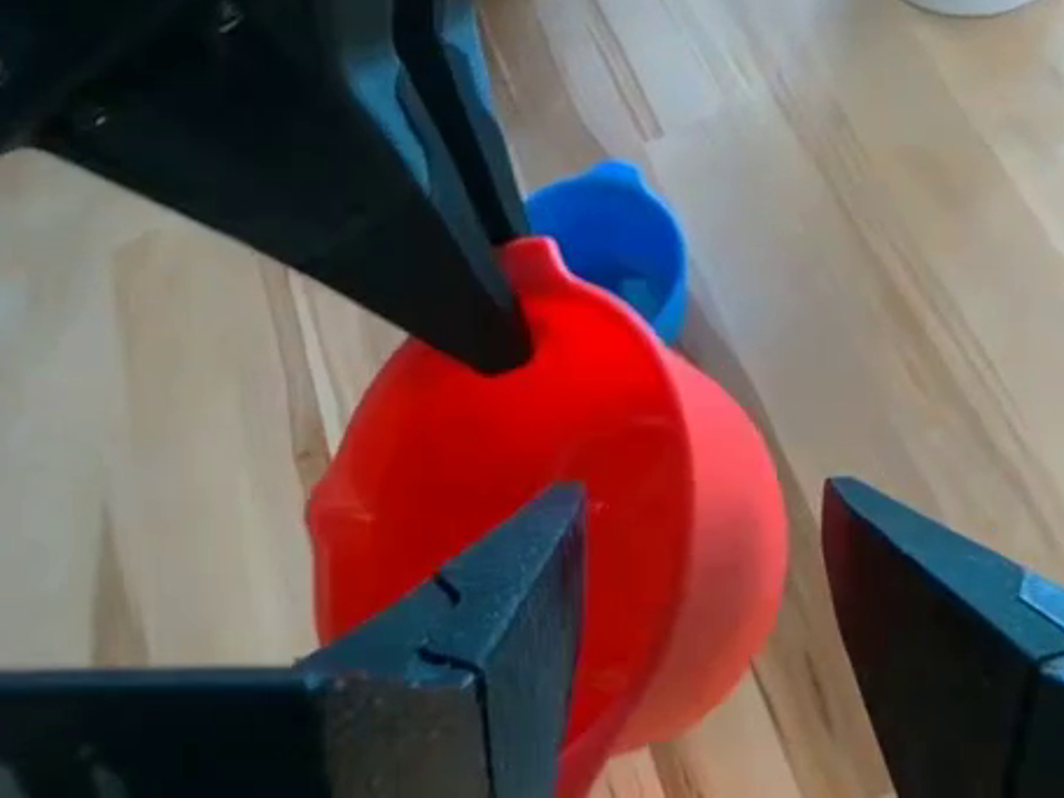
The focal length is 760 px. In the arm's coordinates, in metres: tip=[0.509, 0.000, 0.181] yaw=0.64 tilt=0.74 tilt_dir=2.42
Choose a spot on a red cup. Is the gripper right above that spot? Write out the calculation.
Red cup: pixel (610, 416)
Spot straight below the gripper: (716, 510)
Error right in the image ~ -0.018 m
Error up in the image ~ 0.017 m
Image right, in the arm's axes = (cos(yaw), sin(yaw)) = (cos(0.64), sin(0.64)) = (0.802, 0.597)
Image up, in the arm's axes = (-sin(yaw), cos(yaw)) = (-0.597, 0.802)
Move = error right * image right + error up * image up = -0.018 * (0.802, 0.597) + 0.017 * (-0.597, 0.802) = (-0.025, 0.003) m
Target = tip + move = (0.509, 0.000) + (-0.025, 0.003) = (0.484, 0.003) m
Length of the move = sqrt((-0.025)**2 + 0.003**2) = 0.025 m
Lined up (within 0.02 m)? 0.025 >= 0.02, so no
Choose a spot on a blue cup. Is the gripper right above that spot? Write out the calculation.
Blue cup: pixel (598, 211)
Spot straight below the gripper: (716, 510)
Error right in the image ~ -0.055 m
Error up in the image ~ 0.148 m
Image right, in the arm's axes = (cos(yaw), sin(yaw)) = (cos(0.64), sin(0.64)) = (0.802, 0.597)
Image up, in the arm's axes = (-sin(yaw), cos(yaw)) = (-0.597, 0.802)
Move = error right * image right + error up * image up = -0.055 * (0.802, 0.597) + 0.148 * (-0.597, 0.802) = (-0.132, 0.086) m
Target = tip + move = (0.509, 0.000) + (-0.132, 0.086) = (0.377, 0.086) m
Length of the move = sqrt((-0.132)**2 + 0.086**2) = 0.158 m
Lined up (within 0.02 m)? 0.158 >= 0.02, so no
